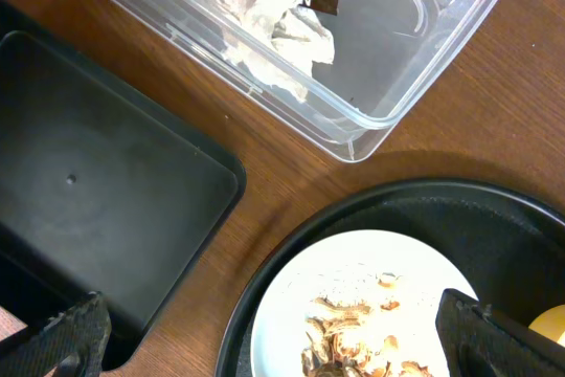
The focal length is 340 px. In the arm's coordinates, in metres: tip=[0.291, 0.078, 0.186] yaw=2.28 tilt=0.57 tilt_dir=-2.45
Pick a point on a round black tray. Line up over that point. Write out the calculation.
Round black tray: at (527, 257)
Where the gripper would land: (272, 256)
Error right in the image ≈ 0.218 m
Error up in the image ≈ 0.000 m
Image right, in the arm's axes = (cos(yaw), sin(yaw)) = (cos(2.28), sin(2.28)) = (-0.651, 0.759)
Image up, in the arm's axes = (-sin(yaw), cos(yaw)) = (-0.759, -0.651)
Move = error right · image right + error up · image up = 0.218 · (-0.651, 0.759) + 0.000 · (-0.759, -0.651) = (-0.142, 0.165) m
New position = tip + move = (0.291, 0.078) + (-0.142, 0.165) = (0.149, 0.243) m
Length of the move = √((-0.142)² + 0.165²) = 0.218 m
Lined up to begin with (within 0.02 m)? 0.218 ≥ 0.02, so no
